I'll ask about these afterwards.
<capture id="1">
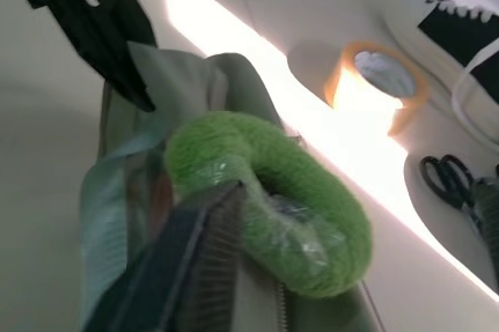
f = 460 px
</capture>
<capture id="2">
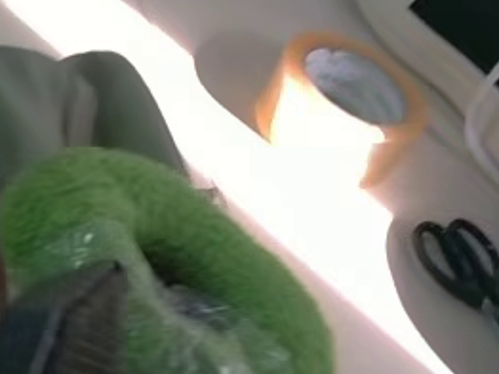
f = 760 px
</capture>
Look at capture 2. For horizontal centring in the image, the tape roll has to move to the left.
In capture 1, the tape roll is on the right.
